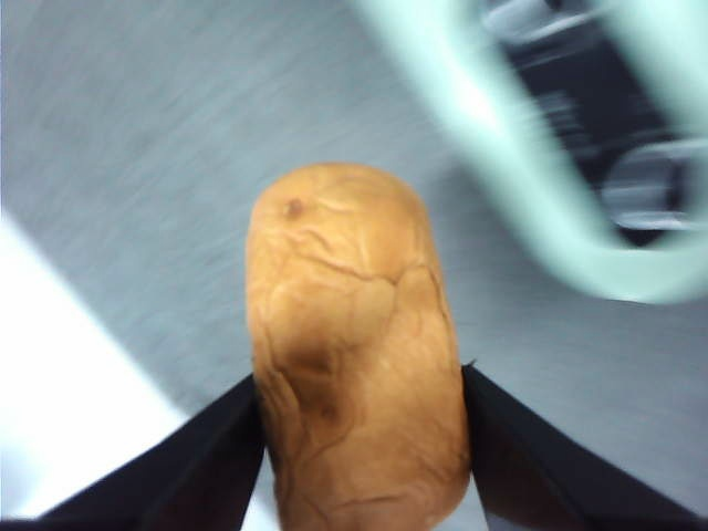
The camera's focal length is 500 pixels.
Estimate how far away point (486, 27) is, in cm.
18.9
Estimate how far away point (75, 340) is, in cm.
27.8
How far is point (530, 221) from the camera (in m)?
0.21
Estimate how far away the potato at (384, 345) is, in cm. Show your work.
True span ~ 4.4 cm
Edge pixels: (253, 360), (455, 338)
Span in the image = sqrt((455 - 253)**2 + (360 - 338)**2) = 203 px
Distance = focal length * true span / span in the image = 500 * 4.4 / 203 = 10.8 cm
